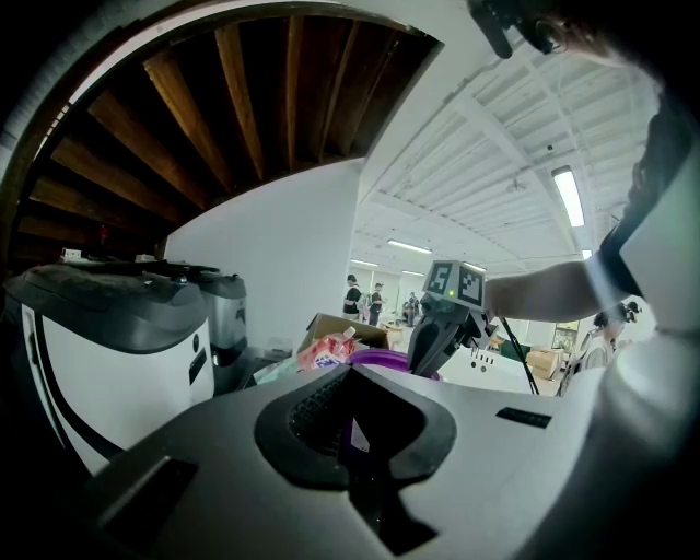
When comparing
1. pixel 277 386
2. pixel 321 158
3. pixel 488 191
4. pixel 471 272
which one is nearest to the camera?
pixel 277 386

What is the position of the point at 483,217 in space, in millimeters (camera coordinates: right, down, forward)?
(2265, -1072, 2215)

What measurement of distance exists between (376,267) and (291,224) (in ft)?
12.030

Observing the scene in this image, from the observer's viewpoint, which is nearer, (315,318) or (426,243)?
(315,318)

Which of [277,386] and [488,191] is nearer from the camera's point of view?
[277,386]

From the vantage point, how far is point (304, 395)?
0.063 m

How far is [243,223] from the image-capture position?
125.0 cm

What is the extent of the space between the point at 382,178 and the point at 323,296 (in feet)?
4.747

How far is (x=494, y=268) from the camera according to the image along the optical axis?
4.028 metres

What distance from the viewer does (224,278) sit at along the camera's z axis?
86.2cm

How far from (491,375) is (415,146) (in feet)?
9.927

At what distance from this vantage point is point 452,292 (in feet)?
0.694

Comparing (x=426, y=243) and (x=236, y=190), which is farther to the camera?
(x=426, y=243)

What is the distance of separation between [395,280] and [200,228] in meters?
4.728

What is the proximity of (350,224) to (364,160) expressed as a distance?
0.742 metres

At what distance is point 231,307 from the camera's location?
0.862 m

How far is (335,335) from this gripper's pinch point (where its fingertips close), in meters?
0.335

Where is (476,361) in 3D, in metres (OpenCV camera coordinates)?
(2.036, 1.281, 2.101)

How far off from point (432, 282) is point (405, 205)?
8.452ft

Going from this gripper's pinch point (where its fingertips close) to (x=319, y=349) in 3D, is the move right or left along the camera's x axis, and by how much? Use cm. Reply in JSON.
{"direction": "left", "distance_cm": 7.6}

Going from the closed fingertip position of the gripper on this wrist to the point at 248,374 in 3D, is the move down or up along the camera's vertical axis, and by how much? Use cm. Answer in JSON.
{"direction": "down", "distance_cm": 22.0}

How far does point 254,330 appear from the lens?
1.313 meters

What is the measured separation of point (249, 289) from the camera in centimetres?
129.4

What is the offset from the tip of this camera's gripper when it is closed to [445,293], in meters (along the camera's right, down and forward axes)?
(0.136, -0.035, 0.115)

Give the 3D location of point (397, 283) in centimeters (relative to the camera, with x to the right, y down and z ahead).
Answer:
(151.8, 8.4, 498.6)

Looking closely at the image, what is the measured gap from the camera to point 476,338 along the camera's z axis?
0.746 feet

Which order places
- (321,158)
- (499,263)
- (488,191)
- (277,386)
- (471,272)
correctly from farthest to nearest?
(499,263)
(488,191)
(321,158)
(471,272)
(277,386)
